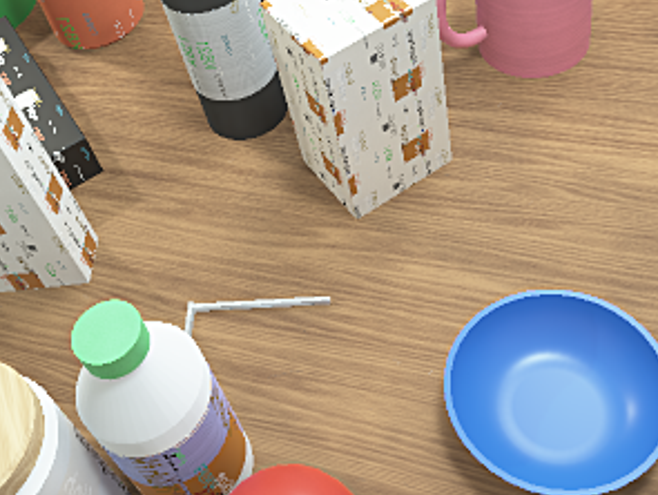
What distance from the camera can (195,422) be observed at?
40.5cm

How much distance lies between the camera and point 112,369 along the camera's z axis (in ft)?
1.215

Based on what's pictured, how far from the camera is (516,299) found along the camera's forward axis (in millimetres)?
480

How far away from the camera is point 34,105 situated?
62.3 cm

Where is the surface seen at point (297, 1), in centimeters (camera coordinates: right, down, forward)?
(-1.7, -13.6, 48.5)

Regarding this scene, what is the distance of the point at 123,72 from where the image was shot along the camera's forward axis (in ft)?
2.245

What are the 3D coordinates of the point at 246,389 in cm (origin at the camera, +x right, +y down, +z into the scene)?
(-4.6, 7.8, 50.9)

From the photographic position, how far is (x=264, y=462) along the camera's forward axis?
483 millimetres

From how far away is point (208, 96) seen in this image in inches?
23.31

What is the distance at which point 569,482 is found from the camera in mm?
440

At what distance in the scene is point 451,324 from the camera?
1.679 feet
